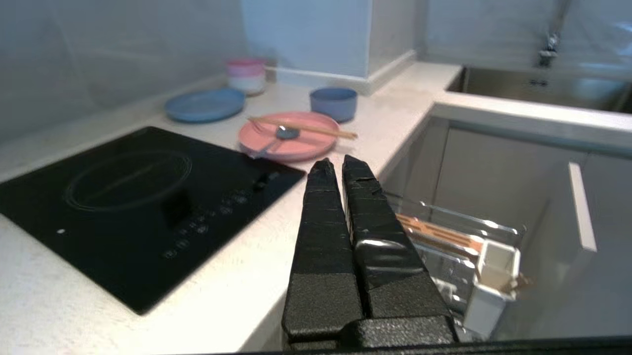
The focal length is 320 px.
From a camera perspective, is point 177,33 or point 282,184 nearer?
point 282,184

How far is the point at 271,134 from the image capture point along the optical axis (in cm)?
63.2

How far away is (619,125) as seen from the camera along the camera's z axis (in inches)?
26.97

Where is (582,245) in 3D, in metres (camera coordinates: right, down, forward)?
(0.409, 0.093, 0.485)

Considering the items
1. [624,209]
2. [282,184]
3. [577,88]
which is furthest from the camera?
[577,88]

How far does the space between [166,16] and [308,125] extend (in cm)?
42.8

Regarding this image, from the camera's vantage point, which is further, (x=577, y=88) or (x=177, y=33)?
(x=577, y=88)

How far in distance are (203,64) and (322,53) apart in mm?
322

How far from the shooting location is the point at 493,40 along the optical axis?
4.136ft

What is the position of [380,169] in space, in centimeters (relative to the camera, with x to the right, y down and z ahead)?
(11.0, -2.3, 53.8)

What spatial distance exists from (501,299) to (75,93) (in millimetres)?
924

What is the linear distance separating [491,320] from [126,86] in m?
0.94

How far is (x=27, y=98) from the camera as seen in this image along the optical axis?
556 mm

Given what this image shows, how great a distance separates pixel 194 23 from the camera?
0.78 m

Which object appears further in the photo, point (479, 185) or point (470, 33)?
point (470, 33)

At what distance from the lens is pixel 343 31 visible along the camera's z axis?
82.1 centimetres

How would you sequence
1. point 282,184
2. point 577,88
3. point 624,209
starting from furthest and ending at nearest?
point 577,88 → point 624,209 → point 282,184

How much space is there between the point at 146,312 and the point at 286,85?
0.79 metres

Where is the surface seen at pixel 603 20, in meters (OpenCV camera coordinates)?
(0.965, -0.546, 1.063)

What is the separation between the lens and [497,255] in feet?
2.41

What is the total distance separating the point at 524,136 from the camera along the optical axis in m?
0.78

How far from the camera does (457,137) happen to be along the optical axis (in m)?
0.87

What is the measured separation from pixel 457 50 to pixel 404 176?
76.9cm
